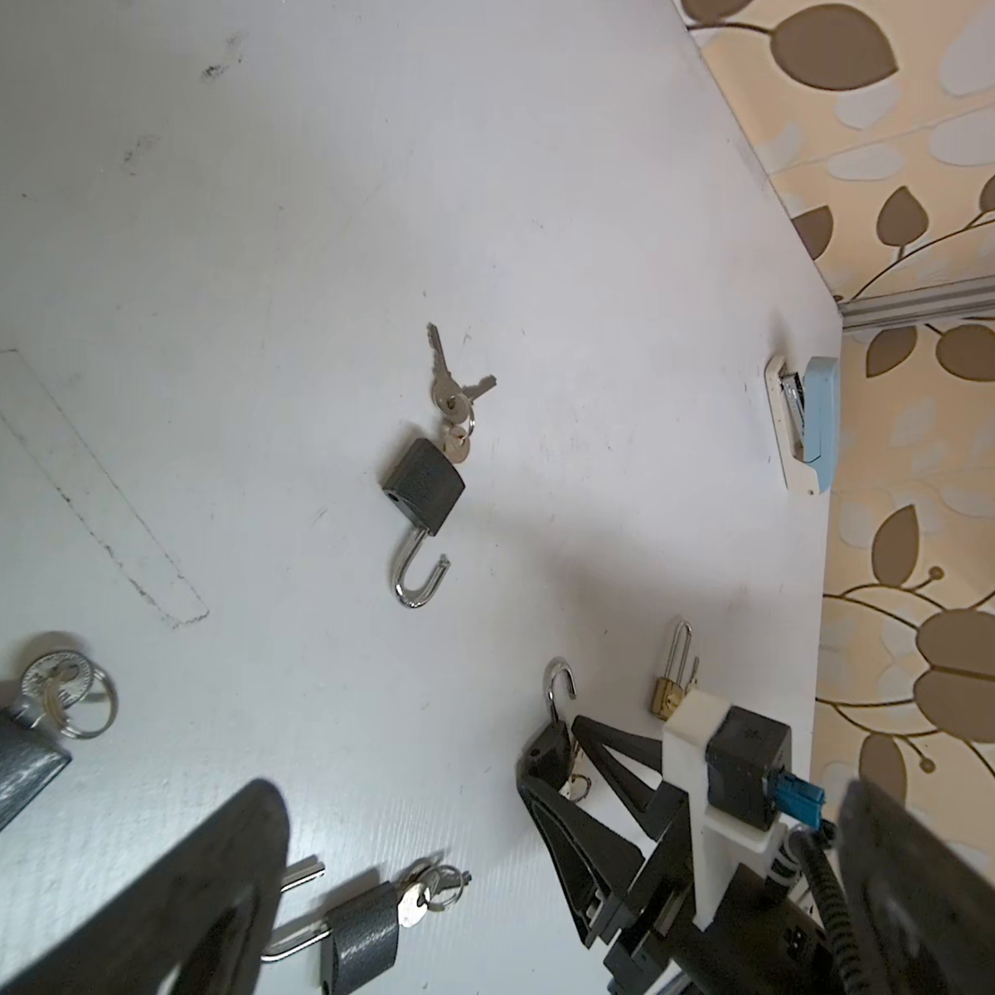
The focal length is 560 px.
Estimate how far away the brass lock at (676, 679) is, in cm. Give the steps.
Actual span ≈ 6.3 cm
Edge pixels: (662, 718), (691, 642)
Span in the image = √((691 - 662)² + (718 - 642)²) = 81 px
Depth = focal length × actual span / span in the image = 560 × 6.3 / 81 = 43.6 cm
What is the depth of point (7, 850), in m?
0.15
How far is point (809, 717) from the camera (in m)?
0.72
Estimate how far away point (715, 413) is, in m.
0.49
